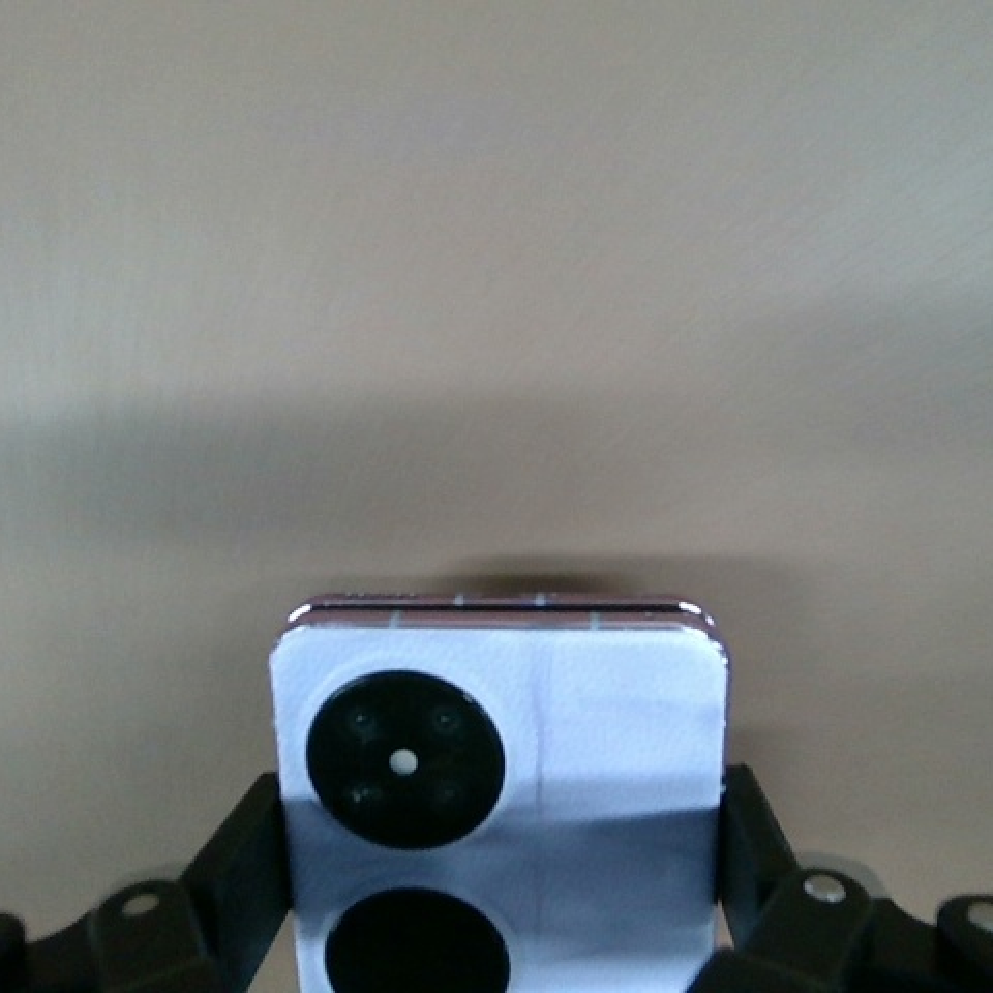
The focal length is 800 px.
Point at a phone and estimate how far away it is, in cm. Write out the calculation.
Position in the image: (501, 764)
Endpoints: (282, 793), (718, 793)
Apparent size = 718 - 282 = 436 px
Actual size ~ 7.1 cm
Depth = focal length * actual size / apparent size = 800 * 7.1 / 436 = 13.0 cm
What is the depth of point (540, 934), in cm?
13.5
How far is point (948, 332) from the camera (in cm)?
15.9
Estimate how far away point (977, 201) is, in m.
0.154
